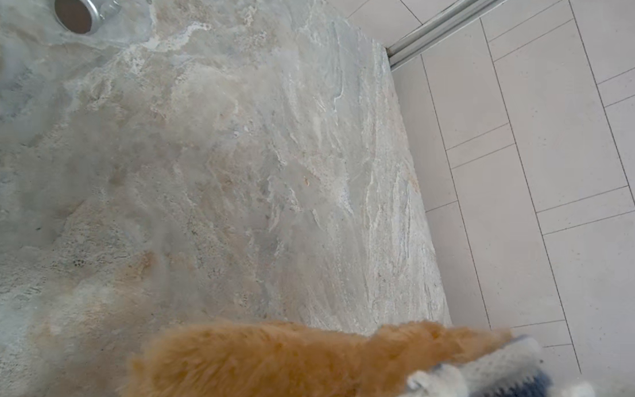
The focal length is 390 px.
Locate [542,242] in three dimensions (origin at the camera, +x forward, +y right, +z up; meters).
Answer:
(0.656, 0.392, -0.074)

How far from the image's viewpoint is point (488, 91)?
0.74 m

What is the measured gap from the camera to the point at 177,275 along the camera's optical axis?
0.969ft

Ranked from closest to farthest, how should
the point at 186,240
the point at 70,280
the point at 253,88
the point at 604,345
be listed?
1. the point at 70,280
2. the point at 186,240
3. the point at 253,88
4. the point at 604,345

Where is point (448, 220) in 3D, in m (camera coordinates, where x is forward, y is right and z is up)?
(0.759, 0.260, -0.045)

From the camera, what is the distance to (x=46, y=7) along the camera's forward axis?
289mm

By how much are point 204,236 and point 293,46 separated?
1.000 feet

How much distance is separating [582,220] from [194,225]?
619mm

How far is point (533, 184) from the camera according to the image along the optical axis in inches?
26.55

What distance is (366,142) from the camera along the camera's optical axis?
0.61 m

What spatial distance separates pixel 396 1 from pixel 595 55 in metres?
0.34

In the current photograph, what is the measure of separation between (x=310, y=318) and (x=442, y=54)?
61.4cm

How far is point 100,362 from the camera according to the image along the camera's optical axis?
236 mm

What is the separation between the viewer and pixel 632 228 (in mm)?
584

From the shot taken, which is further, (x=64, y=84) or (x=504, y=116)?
(x=504, y=116)

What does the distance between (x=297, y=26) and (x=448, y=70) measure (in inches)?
14.62

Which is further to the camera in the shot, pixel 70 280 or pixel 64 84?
pixel 64 84

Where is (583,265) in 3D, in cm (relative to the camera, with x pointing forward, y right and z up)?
(61.8, 43.9, -10.6)

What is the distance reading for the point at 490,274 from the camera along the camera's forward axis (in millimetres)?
704

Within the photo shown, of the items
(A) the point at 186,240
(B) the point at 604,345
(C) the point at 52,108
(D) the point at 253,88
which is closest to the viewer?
(C) the point at 52,108

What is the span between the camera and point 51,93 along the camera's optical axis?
0.27 m

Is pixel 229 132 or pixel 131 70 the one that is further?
pixel 229 132

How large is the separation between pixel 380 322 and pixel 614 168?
0.45 meters
